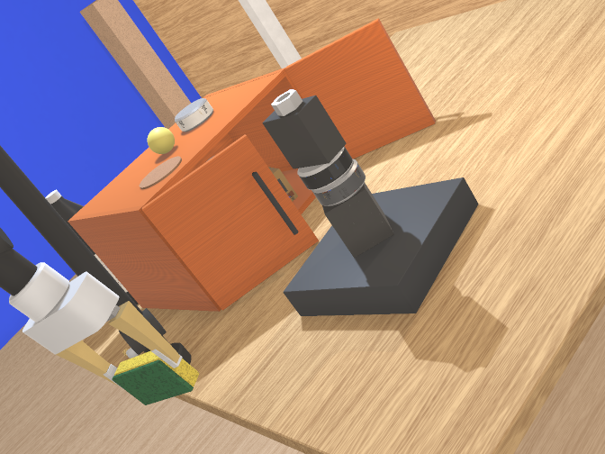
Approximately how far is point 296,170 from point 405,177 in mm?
393

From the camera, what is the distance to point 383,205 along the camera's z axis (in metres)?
1.276

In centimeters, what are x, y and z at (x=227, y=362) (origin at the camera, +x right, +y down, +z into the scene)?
(-12.9, 23.3, 126.6)

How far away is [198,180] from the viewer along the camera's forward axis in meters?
1.338

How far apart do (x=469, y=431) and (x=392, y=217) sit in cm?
45.9

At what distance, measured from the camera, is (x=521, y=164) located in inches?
49.12

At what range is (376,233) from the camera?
1.170 meters

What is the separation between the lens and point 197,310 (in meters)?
1.497

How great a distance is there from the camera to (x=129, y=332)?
879 millimetres

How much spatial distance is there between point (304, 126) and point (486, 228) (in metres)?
0.330

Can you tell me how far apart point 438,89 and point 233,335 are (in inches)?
31.15

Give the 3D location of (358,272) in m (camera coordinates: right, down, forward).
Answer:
(0.087, 0.070, 1.141)

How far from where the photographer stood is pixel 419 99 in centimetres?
155.2

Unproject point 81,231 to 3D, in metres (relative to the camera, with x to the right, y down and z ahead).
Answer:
(-0.467, 0.009, 1.560)

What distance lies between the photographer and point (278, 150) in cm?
178.3

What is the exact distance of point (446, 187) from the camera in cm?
120.0

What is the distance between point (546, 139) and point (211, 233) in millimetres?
623

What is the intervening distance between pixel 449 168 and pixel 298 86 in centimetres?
41.0
